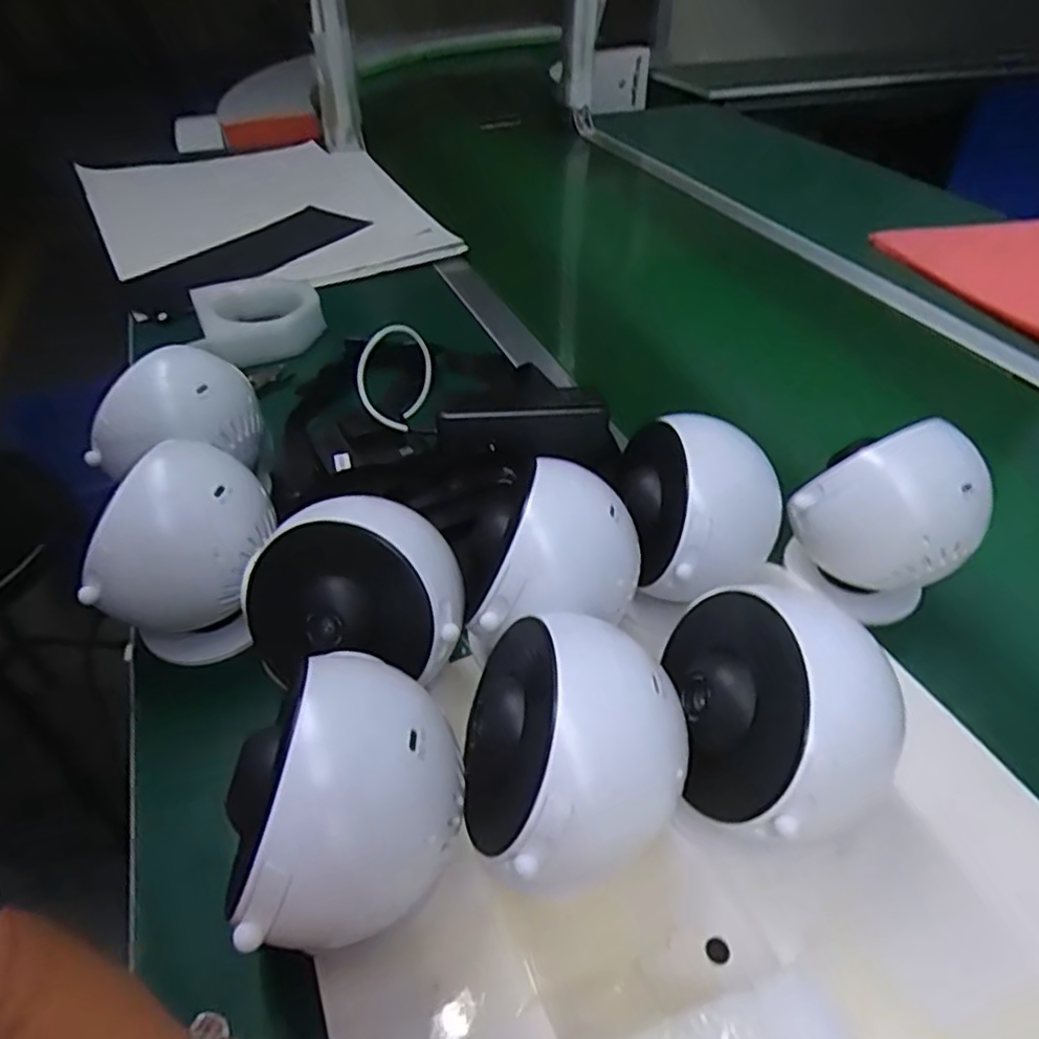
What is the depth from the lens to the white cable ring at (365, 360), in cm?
53.1
